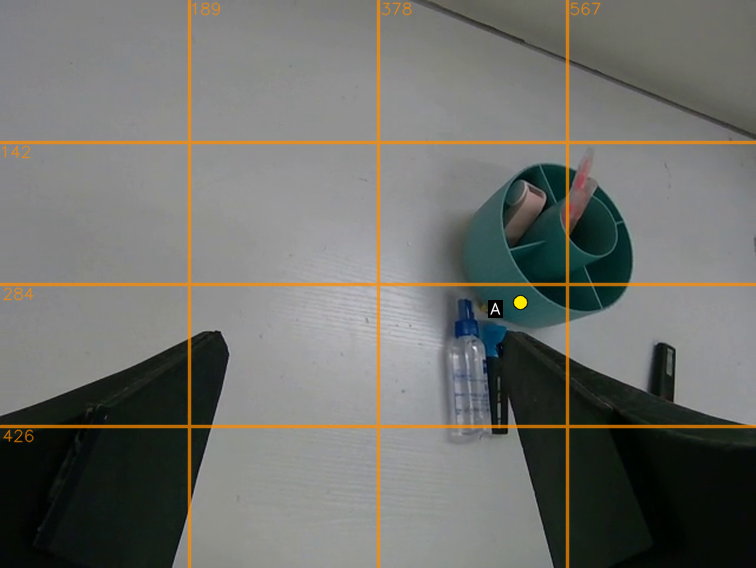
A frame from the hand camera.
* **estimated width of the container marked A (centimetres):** 16.6
